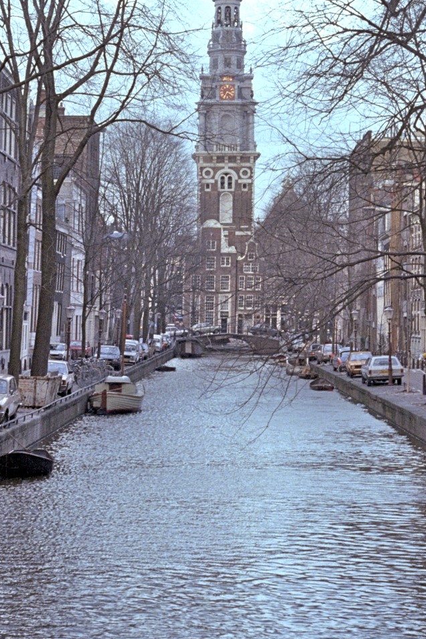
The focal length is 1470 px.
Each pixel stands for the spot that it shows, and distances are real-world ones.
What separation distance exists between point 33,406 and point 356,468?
14.7 m

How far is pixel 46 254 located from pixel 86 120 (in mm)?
6221

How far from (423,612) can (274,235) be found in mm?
6556

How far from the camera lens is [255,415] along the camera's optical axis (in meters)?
62.5

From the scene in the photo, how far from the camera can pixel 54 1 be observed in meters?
45.0

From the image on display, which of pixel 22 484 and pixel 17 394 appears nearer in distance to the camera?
pixel 22 484

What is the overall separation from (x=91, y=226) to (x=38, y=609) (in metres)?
60.4

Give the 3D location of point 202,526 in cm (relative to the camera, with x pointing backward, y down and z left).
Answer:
(-2617, 366, 19)

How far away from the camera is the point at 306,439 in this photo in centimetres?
4608

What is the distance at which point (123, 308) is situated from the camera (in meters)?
74.5

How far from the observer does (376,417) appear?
5688cm

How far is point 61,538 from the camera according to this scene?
24761mm

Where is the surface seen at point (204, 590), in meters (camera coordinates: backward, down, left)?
(-20.33, 3.71, 0.12)

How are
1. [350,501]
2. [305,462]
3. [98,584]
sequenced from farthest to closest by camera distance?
[305,462] → [350,501] → [98,584]

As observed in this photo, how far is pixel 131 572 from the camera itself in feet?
71.0

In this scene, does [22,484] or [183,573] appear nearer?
[183,573]

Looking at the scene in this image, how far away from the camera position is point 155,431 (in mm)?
49311

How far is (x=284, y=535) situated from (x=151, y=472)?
10.7m

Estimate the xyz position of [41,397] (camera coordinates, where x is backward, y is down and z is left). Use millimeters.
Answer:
(-48026, 2542, 5578)

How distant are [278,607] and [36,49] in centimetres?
2247

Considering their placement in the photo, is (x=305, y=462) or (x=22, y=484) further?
(x=305, y=462)

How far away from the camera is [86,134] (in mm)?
45793

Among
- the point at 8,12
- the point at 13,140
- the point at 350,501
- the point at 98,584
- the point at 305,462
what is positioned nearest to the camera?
the point at 98,584
